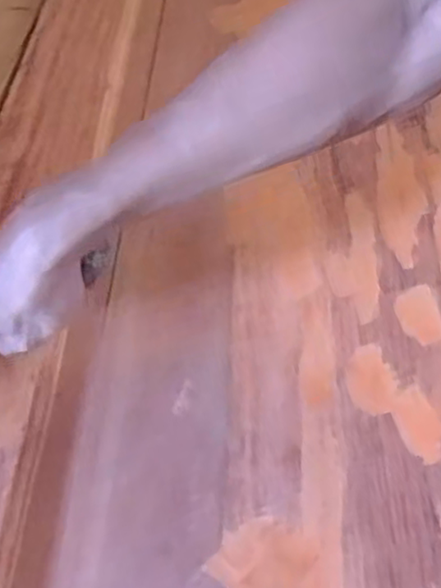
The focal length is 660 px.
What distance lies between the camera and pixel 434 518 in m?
0.417

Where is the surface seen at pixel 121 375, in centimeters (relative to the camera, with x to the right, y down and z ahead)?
(-6.7, 5.2, 49.2)

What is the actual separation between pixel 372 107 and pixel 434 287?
0.222 metres

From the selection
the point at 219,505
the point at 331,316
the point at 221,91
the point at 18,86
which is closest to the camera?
the point at 221,91

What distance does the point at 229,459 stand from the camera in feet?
1.492

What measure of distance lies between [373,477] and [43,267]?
23.8 cm

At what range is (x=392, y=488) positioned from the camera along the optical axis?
429 millimetres

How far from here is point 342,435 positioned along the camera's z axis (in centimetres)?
44.8

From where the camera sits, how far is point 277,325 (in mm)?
492

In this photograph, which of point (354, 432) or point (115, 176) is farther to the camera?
point (354, 432)

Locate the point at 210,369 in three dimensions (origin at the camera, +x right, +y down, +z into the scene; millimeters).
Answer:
(-5, 49, 483)

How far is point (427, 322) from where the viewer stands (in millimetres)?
481

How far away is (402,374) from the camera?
46.4cm

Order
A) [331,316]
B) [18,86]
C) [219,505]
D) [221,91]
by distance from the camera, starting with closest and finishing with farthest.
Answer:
[221,91]
[219,505]
[331,316]
[18,86]

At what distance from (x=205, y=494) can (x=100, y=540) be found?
6.5 centimetres

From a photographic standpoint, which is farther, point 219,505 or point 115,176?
point 219,505

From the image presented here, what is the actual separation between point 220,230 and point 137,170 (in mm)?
207

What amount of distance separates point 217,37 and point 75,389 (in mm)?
423

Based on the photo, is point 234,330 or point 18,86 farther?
point 18,86

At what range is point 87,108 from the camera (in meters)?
0.633

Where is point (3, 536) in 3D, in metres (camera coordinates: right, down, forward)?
(-0.126, 0.139, 0.449)

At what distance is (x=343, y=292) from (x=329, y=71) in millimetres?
230

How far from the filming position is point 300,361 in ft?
1.565
